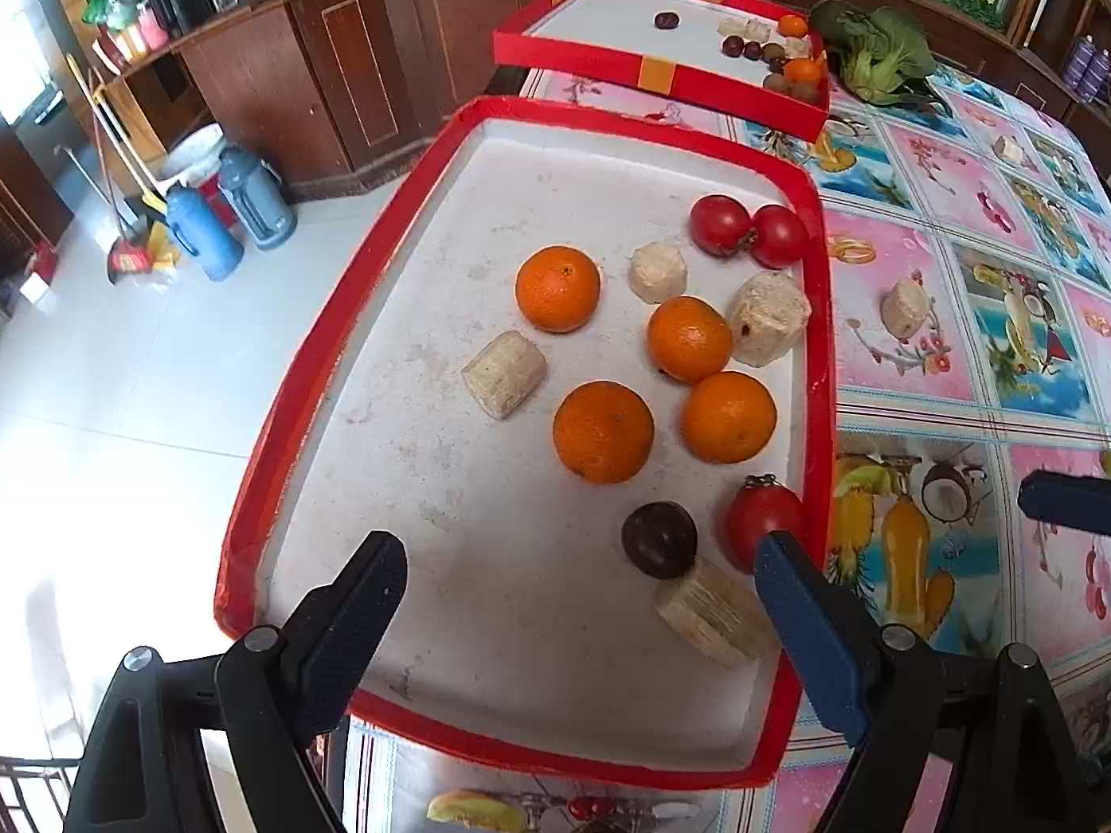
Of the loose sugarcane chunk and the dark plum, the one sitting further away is the loose sugarcane chunk.
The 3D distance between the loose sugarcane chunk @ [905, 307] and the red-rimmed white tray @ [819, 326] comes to 6 centimetres.
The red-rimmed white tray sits 20 centimetres from the camera.
